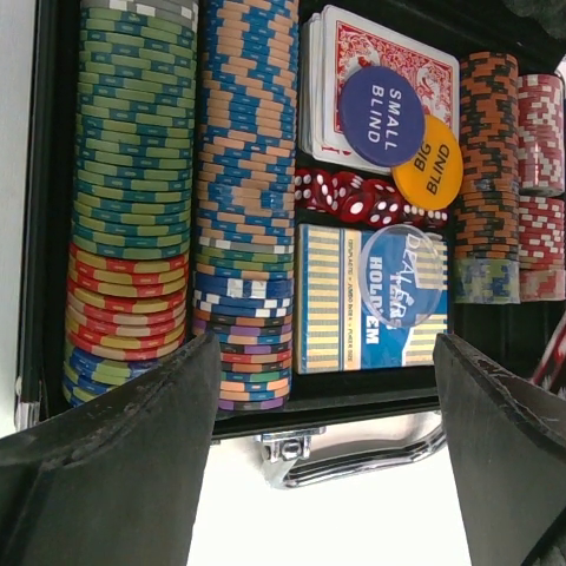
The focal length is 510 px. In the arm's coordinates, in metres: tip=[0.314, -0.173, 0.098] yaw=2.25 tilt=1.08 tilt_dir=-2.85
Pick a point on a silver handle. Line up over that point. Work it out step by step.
Silver handle: at (283, 447)
Spot straight below the gripper: (257, 340)
Gap right in the image ≈ 0.021 m
Gap up in the image ≈ -0.045 m
Image right, in the arm's axes = (cos(yaw), sin(yaw)) = (cos(2.25), sin(2.25)) = (-0.628, 0.778)
Image up, in the arm's axes = (-sin(yaw), cos(yaw)) = (-0.778, -0.628)
Move = gap right × image right + gap up × image up = 0.021 × (-0.628, 0.778) + (-0.045) × (-0.778, -0.628) = (0.022, 0.045) m
New position = tip + move = (0.314, -0.173) + (0.022, 0.045) = (0.336, -0.128) m
Length of the move = √(0.022² + 0.045²) = 0.050 m
Lined up already (within 0.02 m)? 0.050 ≥ 0.02, so no
